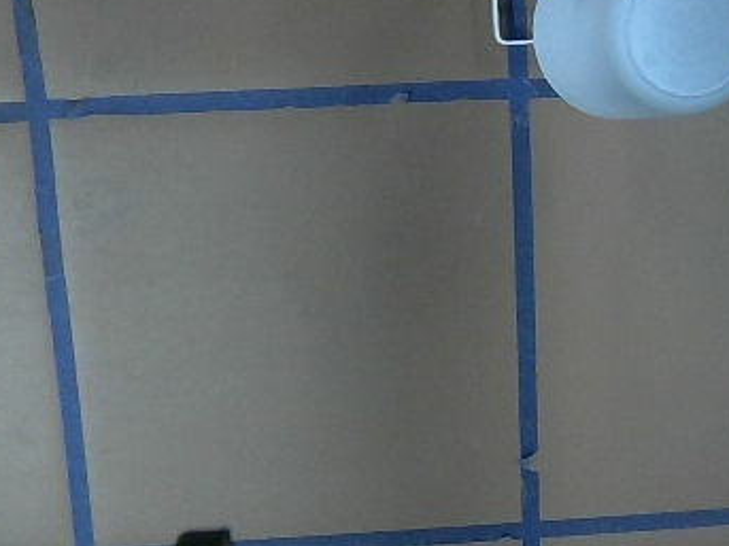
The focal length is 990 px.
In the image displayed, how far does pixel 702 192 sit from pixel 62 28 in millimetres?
332

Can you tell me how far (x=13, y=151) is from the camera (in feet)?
1.662

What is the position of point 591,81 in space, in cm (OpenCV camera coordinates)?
(8.3, -7.0, 35.2)

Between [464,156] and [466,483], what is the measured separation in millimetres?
179

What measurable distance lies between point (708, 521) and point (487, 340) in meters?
0.162

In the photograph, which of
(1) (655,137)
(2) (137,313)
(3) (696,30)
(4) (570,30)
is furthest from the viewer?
(2) (137,313)

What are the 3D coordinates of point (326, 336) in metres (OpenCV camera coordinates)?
(-0.020, 0.033, 0.526)

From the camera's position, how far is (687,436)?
0.533m

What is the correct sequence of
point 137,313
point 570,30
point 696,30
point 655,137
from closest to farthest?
point 696,30, point 570,30, point 655,137, point 137,313

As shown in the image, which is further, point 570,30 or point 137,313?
point 137,313

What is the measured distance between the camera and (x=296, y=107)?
0.496 metres

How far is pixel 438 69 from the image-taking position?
0.488 metres

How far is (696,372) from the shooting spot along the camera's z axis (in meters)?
0.523

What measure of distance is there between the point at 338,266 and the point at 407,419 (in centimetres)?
9.1

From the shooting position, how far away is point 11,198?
51.3 centimetres

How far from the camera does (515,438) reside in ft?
1.760

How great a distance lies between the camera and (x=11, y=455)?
54.8 centimetres

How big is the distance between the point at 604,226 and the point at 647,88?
0.185m

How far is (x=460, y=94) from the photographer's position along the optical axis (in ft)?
1.611

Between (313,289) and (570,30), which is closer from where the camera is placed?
(570,30)

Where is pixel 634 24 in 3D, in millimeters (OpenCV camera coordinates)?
(90, -83, 320)

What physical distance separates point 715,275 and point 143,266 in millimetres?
297

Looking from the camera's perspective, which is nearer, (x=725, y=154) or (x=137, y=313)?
(x=725, y=154)
